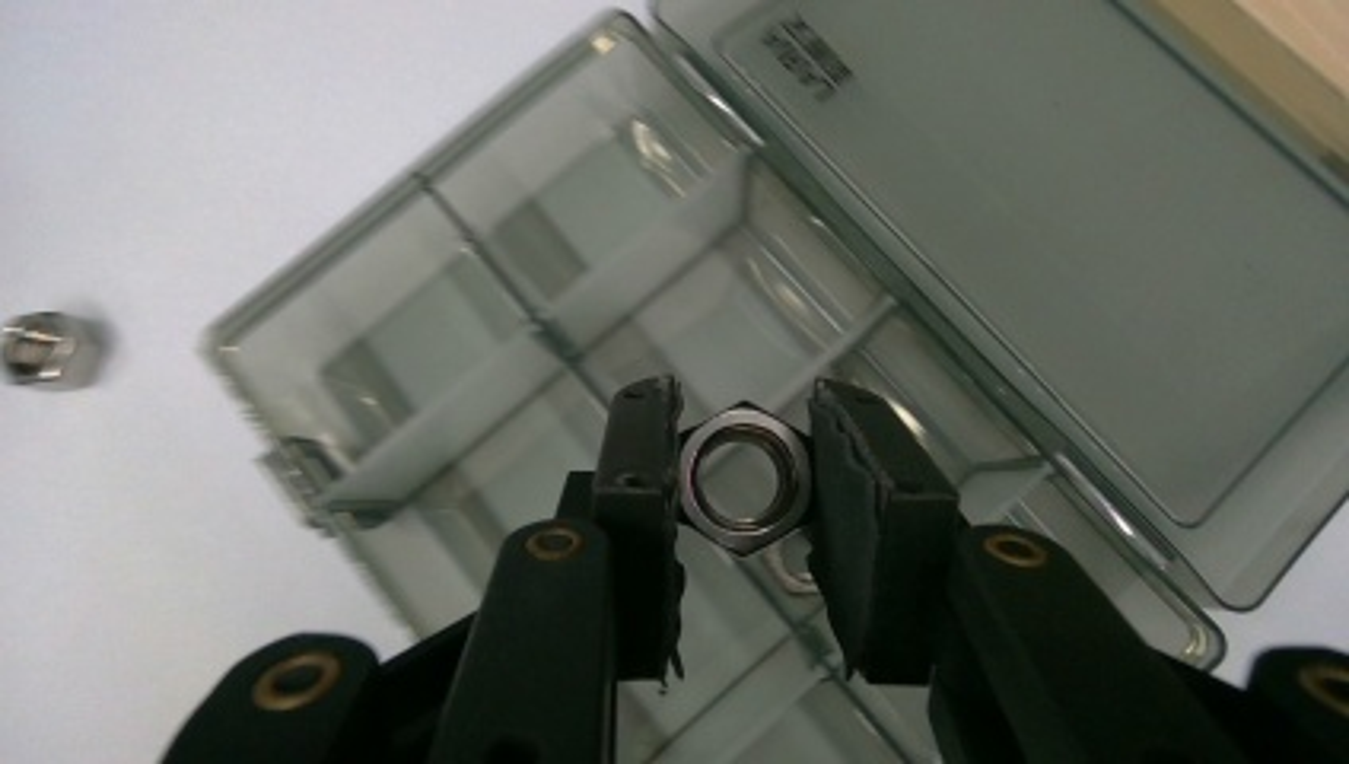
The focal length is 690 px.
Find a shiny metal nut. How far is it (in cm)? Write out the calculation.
Location: (49, 351)
Endpoints: (49, 313), (49, 386)
Size in the image = 386 - 313 = 73 px
Real size: about 2.1 cm
Distance from the camera = focal length * real size / size in the image = 690 * 2.1 / 73 = 19.8 cm
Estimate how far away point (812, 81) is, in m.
0.20
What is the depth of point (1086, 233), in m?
0.19
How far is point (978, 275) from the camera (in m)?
0.19
